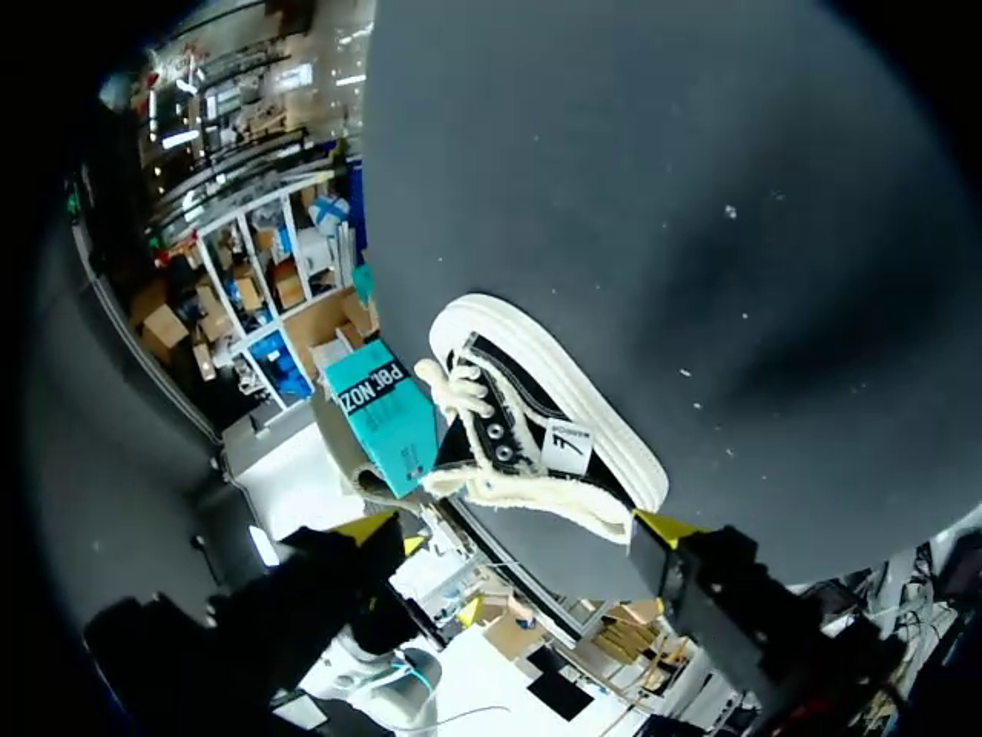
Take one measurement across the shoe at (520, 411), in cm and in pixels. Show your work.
Actual span ≈ 17.8 cm
Opposite edges: (430, 388), (644, 443)
Apparent span = sqrt((644 - 430)^2 + (443 - 388)^2) = 221 px
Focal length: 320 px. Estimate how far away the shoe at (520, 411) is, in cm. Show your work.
Distance from the camera = focal length * actual span / apparent span = 320 * 17.8 / 221 = 25.8 cm
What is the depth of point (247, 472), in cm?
296.3
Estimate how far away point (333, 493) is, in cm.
318.4
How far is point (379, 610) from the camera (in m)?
0.29
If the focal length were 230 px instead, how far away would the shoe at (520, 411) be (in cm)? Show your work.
Distance from the camera = focal length * actual span / apparent span = 230 * 17.8 / 221 = 18.5 cm
